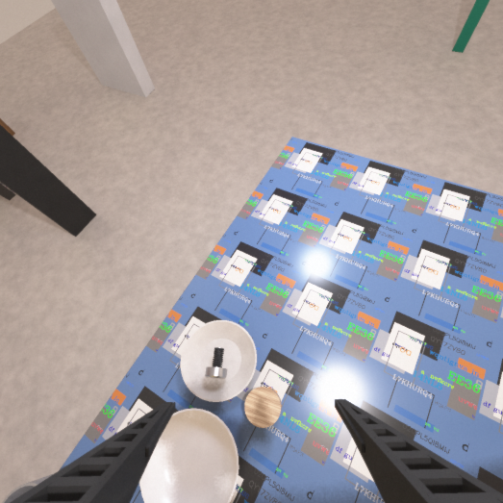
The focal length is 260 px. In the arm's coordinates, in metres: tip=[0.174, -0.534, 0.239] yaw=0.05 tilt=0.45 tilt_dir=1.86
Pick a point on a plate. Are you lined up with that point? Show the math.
Plate: at (233, 360)
Spot straight below the gripper: (276, 396)
Error right in the image ~ -0.078 m
Error up in the image ~ 0.061 m
Image right, in the arm's axes = (cos(yaw), sin(yaw)) = (cos(0.05), sin(0.05)) = (0.999, 0.050)
Image up, in the arm's axes = (-sin(yaw), cos(yaw)) = (-0.050, 0.999)
Move = error right * image right + error up * image up = -0.078 * (0.999, 0.050) + 0.061 * (-0.050, 0.999) = (-0.081, 0.057) m
Target = tip + move = (0.174, -0.534) + (-0.081, 0.057) = (0.093, -0.477) m
Distance to move = sqrt((-0.081)**2 + 0.057**2) = 0.099 m
Lined up (within 0.02 m)? 0.099 >= 0.02, so no
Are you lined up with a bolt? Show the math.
Bolt: at (217, 364)
Spot straight below the gripper: (276, 396)
Error right in the image ~ -0.101 m
Error up in the image ~ 0.051 m
Image right, in the arm's axes = (cos(yaw), sin(yaw)) = (cos(0.05), sin(0.05)) = (0.999, 0.050)
Image up, in the arm's axes = (-sin(yaw), cos(yaw)) = (-0.050, 0.999)
Move = error right * image right + error up * image up = -0.101 * (0.999, 0.050) + 0.051 * (-0.050, 0.999) = (-0.103, 0.046) m
Target = tip + move = (0.174, -0.534) + (-0.103, 0.046) = (0.071, -0.488) m
Distance to move = sqrt((-0.103)**2 + 0.046**2) = 0.113 m
Lined up (within 0.02 m)? 0.113 >= 0.02, so no
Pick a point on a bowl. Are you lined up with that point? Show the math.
Bowl: at (190, 472)
Spot straight below the gripper: (276, 396)
Error right in the image ~ -0.144 m
Error up in the image ~ -0.109 m
Image right, in the arm's axes = (cos(yaw), sin(yaw)) = (cos(0.05), sin(0.05)) = (0.999, 0.050)
Image up, in the arm's axes = (-sin(yaw), cos(yaw)) = (-0.050, 0.999)
Move = error right * image right + error up * image up = -0.144 * (0.999, 0.050) + (-0.109) * (-0.050, 0.999) = (-0.138, -0.116) m
Target = tip + move = (0.174, -0.534) + (-0.138, -0.116) = (0.036, -0.650) m
Distance to move = sqrt((-0.138)**2 + (-0.116)**2) = 0.180 m
Lined up (within 0.02 m)? 0.180 >= 0.02, so no
